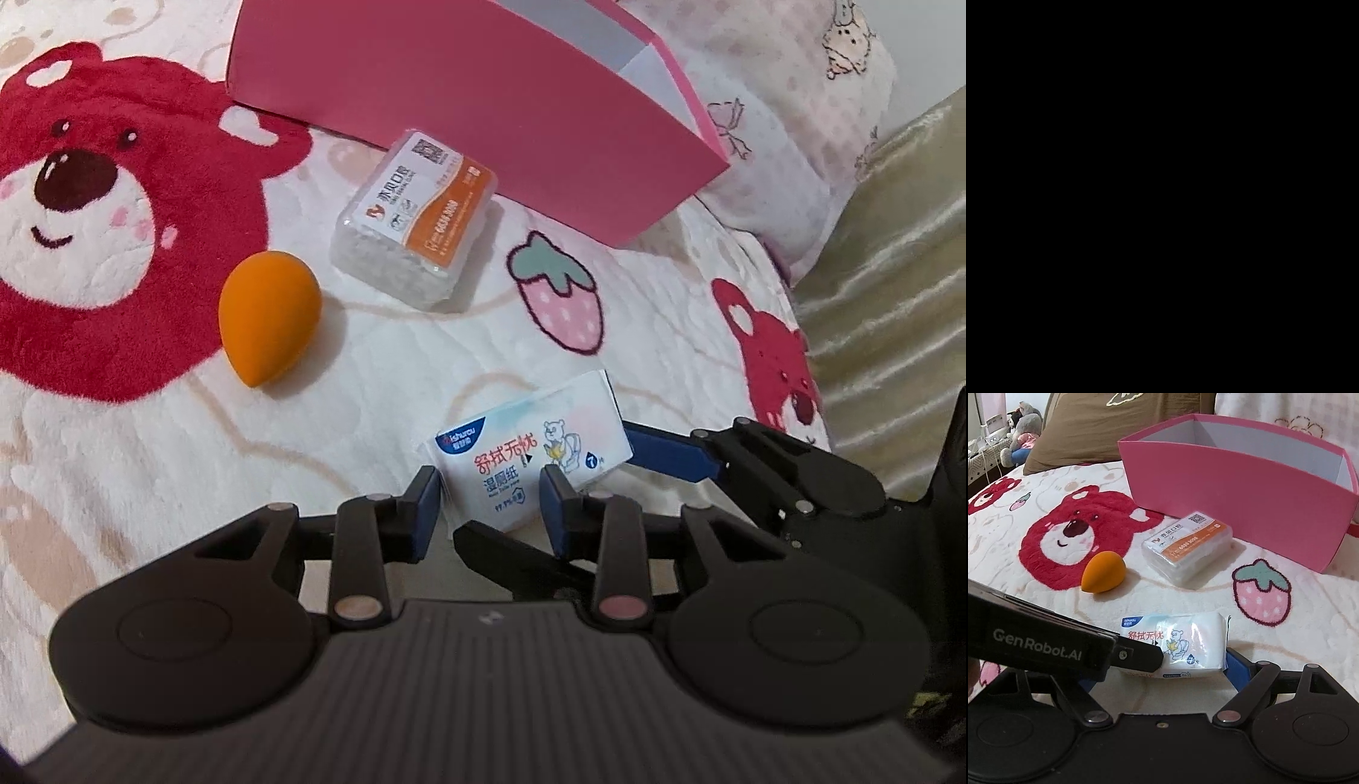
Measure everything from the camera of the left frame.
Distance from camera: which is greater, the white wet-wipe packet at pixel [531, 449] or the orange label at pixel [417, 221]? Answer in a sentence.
It would be the orange label.
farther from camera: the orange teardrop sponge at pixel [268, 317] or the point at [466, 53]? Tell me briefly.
The point at [466, 53], I'd say.
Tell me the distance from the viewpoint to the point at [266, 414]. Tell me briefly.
Roughly 150 mm.
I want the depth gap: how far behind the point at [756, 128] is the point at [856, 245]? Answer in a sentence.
The gap is 244 mm.
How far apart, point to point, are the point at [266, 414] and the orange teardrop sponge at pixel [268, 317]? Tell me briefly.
About 37 mm apart.
